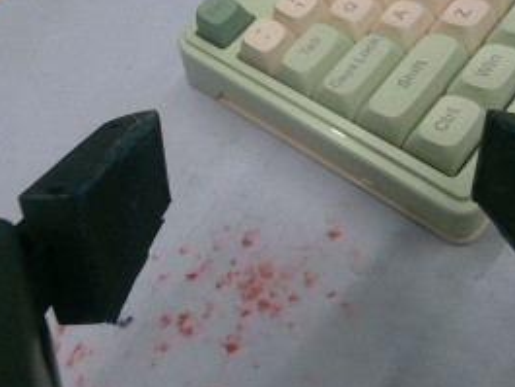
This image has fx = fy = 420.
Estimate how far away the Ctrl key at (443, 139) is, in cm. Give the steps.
True size ~ 2.2 cm
Endpoints: (427, 163), (471, 101)
Size in pixels = sqrt((471 - 427)**2 + (163 - 101)**2) = 76 px
Depth = focal length * true size / size in pixels = 420 * 2.2 / 76 = 12.2 cm
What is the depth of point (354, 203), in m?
0.152
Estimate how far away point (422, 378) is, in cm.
11.9
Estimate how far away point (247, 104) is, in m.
0.174
